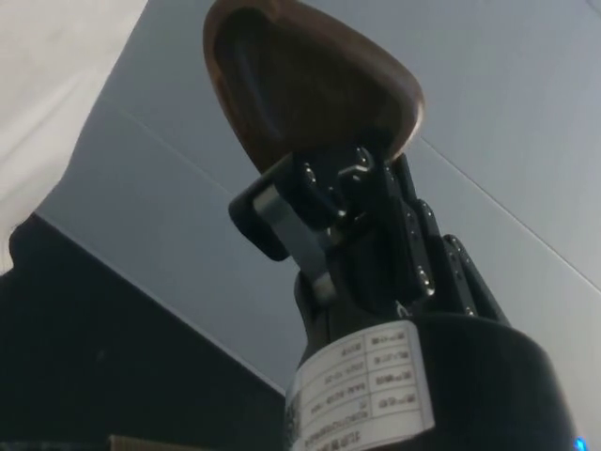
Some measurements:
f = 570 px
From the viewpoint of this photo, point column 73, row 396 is 138.5 cm away.
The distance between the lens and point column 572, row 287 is 122.6 cm.
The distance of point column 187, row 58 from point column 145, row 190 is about 32.6 cm.
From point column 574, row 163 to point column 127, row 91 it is 89.6 cm.
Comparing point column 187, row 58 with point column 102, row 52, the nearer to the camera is point column 102, row 52.
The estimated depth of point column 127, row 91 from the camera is 117.6 cm.
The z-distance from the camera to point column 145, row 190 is 129.5 cm.
